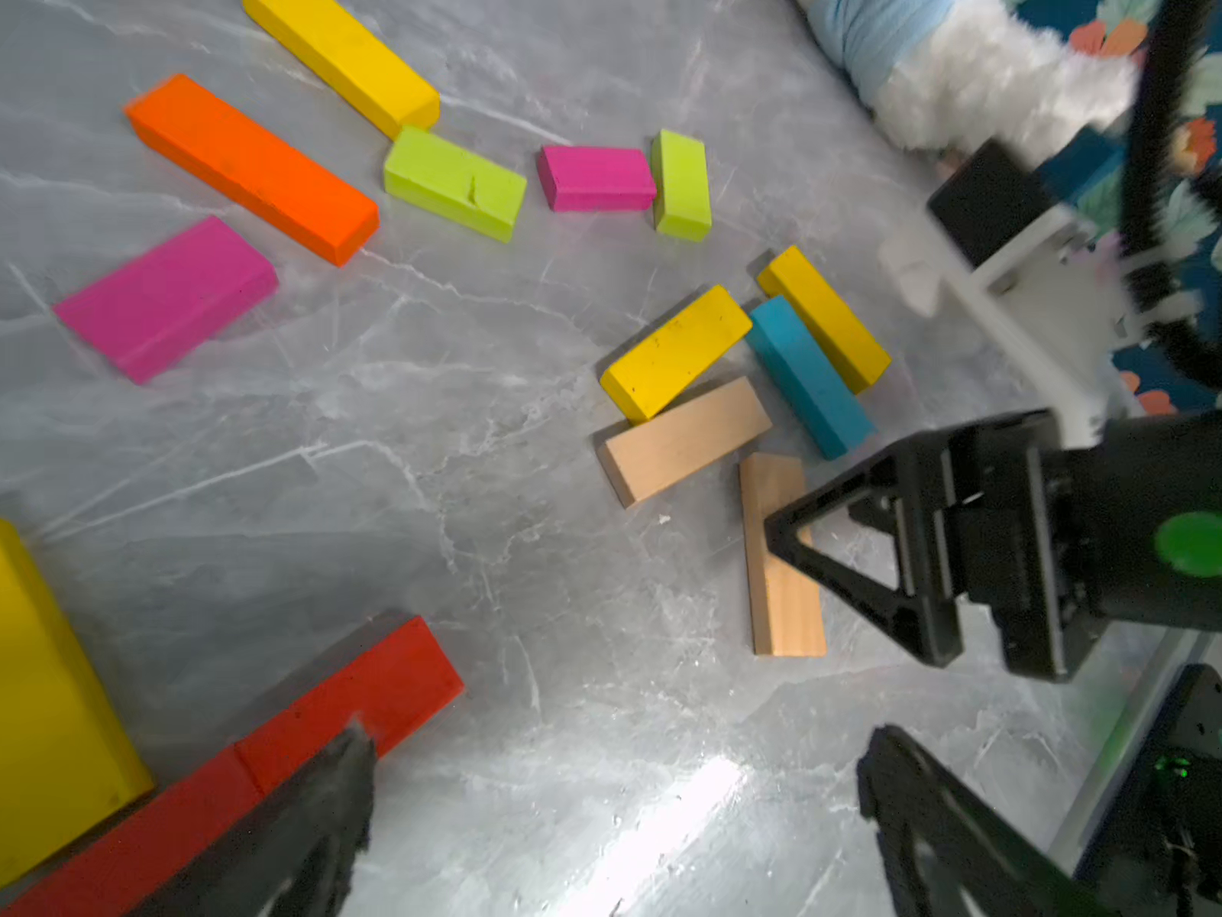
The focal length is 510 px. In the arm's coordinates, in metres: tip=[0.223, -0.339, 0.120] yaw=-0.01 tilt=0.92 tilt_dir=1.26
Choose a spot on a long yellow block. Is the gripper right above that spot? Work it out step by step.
Long yellow block: at (652, 374)
Where the gripper would land: (524, 722)
Error right in the image ≈ 0.048 m
Error up in the image ≈ 0.142 m
Image right, in the arm's axes = (cos(yaw), sin(yaw)) = (cos(-0.01), sin(-0.01)) = (1.000, -0.010)
Image up, in the arm's axes = (-sin(yaw), cos(yaw)) = (0.010, 1.000)
Move = error right · image right + error up · image up = 0.048 · (1.000, -0.010) + 0.142 · (0.010, 1.000) = (0.049, 0.142) m
New position = tip + move = (0.223, -0.339) + (0.049, 0.142) = (0.272, -0.197) m
Distance to move = √(0.049² + 0.142²) = 0.150 m
Lined up (within 0.02 m)? 0.150 ≥ 0.02, so no
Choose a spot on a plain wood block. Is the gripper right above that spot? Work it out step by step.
Plain wood block: at (663, 450)
Where the gripper would land: (524, 722)
Error right in the image ≈ 0.054 m
Error up in the image ≈ 0.107 m
Image right, in the arm's axes = (cos(yaw), sin(yaw)) = (cos(-0.01), sin(-0.01)) = (1.000, -0.010)
Image up, in the arm's axes = (-sin(yaw), cos(yaw)) = (0.010, 1.000)
Move = error right · image right + error up · image up = 0.054 · (1.000, -0.010) + 0.107 · (0.010, 1.000) = (0.055, 0.106) m
New position = tip + move = (0.223, -0.339) + (0.055, 0.106) = (0.278, -0.233) m
Distance to move = √(0.055² + 0.106²) = 0.119 m
Lined up (within 0.02 m)? 0.119 ≥ 0.02, so no
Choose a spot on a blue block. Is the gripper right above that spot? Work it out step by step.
Blue block: at (825, 406)
Where the gripper would land: (524, 722)
Error right in the image ≈ 0.151 m
Error up in the image ≈ 0.145 m
Image right, in the arm's axes = (cos(yaw), sin(yaw)) = (cos(-0.01), sin(-0.01)) = (1.000, -0.010)
Image up, in the arm's axes = (-sin(yaw), cos(yaw)) = (0.010, 1.000)
Move = error right · image right + error up · image up = 0.151 · (1.000, -0.010) + 0.145 · (0.010, 1.000) = (0.152, 0.143) m
New position = tip + move = (0.223, -0.339) + (0.152, 0.143) = (0.375, -0.196) m
Distance to move = √(0.152² + 0.143²) = 0.209 m
Lined up (within 0.02 m)? 0.209 ≥ 0.02, so no
